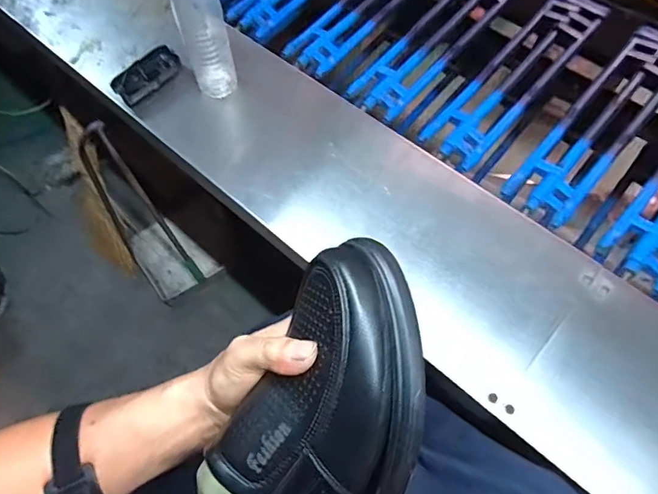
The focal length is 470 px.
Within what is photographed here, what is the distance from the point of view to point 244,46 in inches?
29.99

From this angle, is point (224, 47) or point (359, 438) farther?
point (224, 47)

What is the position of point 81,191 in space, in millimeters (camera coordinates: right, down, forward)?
(-820, -185, 1467)

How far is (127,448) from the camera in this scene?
326 mm

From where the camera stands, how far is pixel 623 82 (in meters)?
0.77

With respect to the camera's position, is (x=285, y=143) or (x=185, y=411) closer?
(x=185, y=411)

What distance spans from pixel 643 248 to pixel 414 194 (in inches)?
12.08

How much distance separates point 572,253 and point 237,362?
48.7cm

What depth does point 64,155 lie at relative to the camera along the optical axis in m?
1.56

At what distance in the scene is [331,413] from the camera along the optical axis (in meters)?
0.28

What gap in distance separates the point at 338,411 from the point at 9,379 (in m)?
1.64

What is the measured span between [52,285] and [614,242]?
153.1 cm

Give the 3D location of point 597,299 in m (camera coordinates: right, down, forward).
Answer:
(0.318, 0.062, 0.601)

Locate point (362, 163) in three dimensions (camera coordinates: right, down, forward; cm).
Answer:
(4.5, -11.9, 67.6)

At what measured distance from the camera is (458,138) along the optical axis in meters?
0.73

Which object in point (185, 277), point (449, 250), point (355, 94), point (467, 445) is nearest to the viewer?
point (467, 445)

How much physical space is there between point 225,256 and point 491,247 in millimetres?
931

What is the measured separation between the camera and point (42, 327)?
4.859 ft

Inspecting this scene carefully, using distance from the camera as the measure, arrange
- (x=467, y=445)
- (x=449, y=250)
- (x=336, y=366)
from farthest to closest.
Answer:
(x=449, y=250) > (x=467, y=445) > (x=336, y=366)

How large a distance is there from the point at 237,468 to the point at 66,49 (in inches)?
30.86

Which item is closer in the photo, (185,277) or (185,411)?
(185,411)

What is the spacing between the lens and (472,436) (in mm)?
551

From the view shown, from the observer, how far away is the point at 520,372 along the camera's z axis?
22.41 inches
